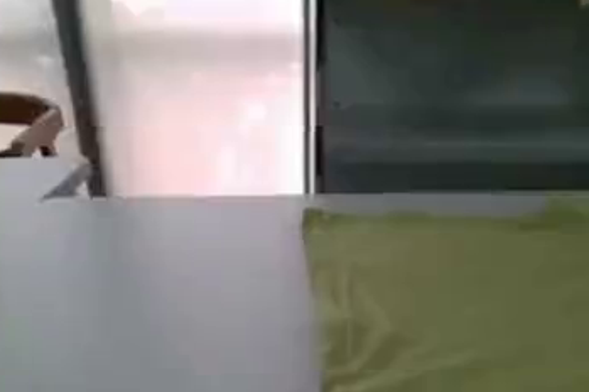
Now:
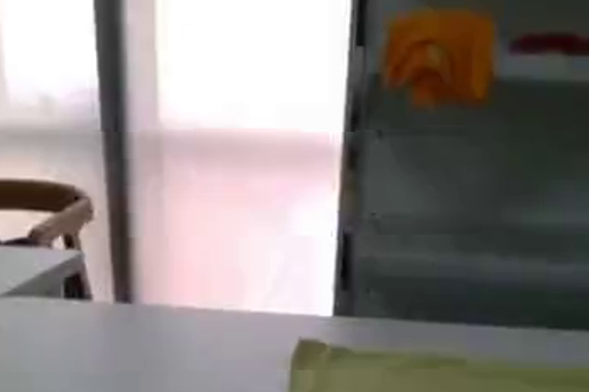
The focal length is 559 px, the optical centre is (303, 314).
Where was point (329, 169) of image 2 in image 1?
[294, 61]
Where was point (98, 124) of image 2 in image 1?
[55, 29]
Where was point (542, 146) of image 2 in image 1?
[491, 28]
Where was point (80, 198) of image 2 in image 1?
[49, 108]
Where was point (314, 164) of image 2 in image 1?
[278, 57]
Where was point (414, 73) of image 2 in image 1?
out of view
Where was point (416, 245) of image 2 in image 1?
[379, 133]
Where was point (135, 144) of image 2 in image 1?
[96, 48]
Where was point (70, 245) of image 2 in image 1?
[47, 155]
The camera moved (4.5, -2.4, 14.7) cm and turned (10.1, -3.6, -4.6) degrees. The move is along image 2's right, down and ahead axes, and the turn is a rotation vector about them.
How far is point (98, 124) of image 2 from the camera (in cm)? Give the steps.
Same point in image 1: (55, 29)
Lens distortion: small
Without the rotation = (55, 29) rotated by (-10.1, 3.6, 4.6) degrees = (129, 133)
Shift in x = 129 - 98 = 31 px
Pixels from centre = 129 - 303 = -174 px
Depth = (focal length · move right - pixels from centre · move ahead) / shift = (559 · 4.5 - (-174) · 14.7) / 31 = (2515.5 - (-2557.8)) / 31 = 5073.3 / 31 = 163.7 cm
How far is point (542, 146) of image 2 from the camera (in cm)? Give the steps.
Same point in image 1: (491, 28)
Lens distortion: small
Without the rotation = (491, 28) rotated by (-10.1, 3.6, 4.6) degrees = (534, 154)
Shift in x = 534 - 542 = -8 px, too small to triangulate
Depth ≈ 132.5 cm
